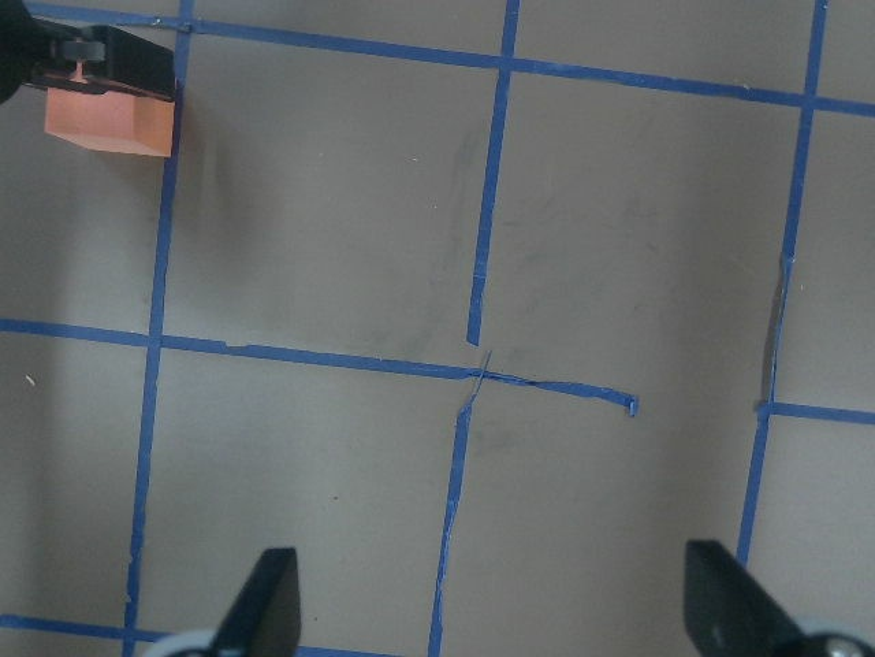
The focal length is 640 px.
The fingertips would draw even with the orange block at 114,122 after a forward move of 274 millimetres.
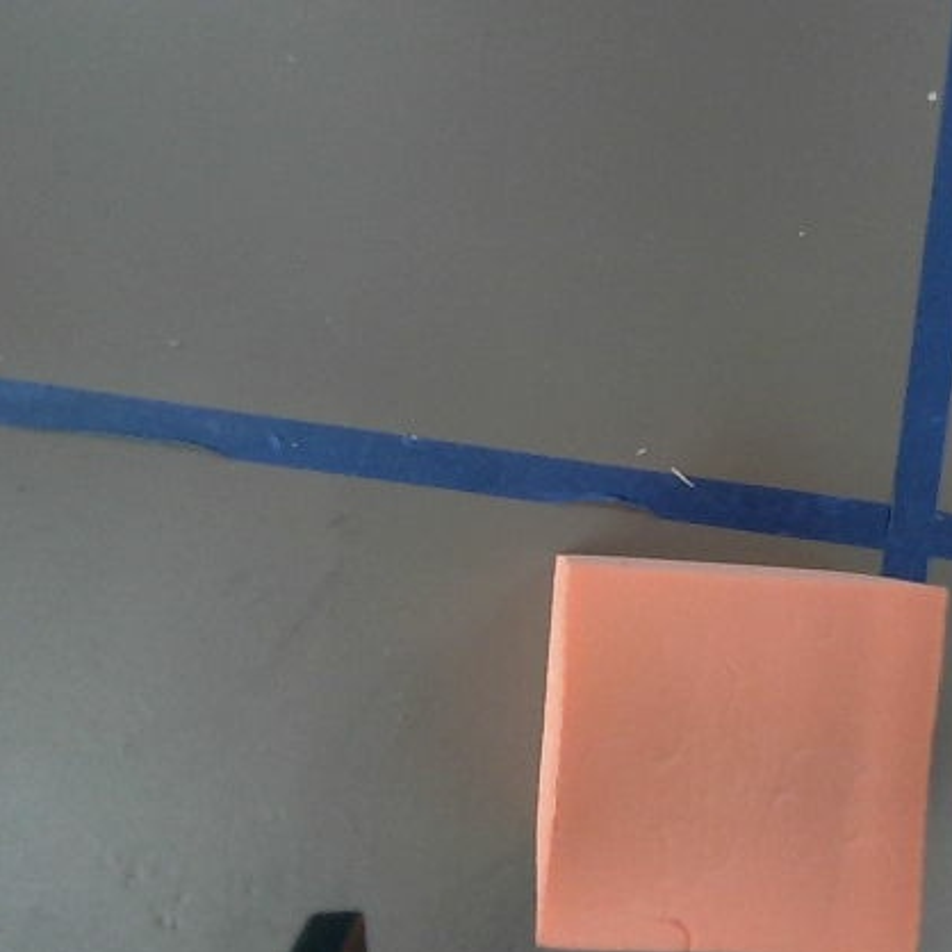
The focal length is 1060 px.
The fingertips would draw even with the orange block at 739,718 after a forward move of 10 millimetres.
